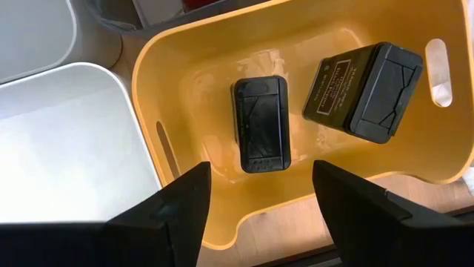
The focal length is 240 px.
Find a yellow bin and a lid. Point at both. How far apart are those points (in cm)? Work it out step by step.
Yellow bin: pixel (272, 38), depth ≈ 20.6 cm
Lid: pixel (397, 67), depth ≈ 14.2 cm
Difference across the image ≈ 7.7 cm
Depth difference = 20.6 − 14.2 = 6.4 cm
Straight-line distance = √(difference across the image² + depth difference²) = √(7.7² + 6.4²) = 10.0 cm
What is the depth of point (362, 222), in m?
0.070
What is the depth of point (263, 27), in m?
0.171
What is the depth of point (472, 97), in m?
0.149
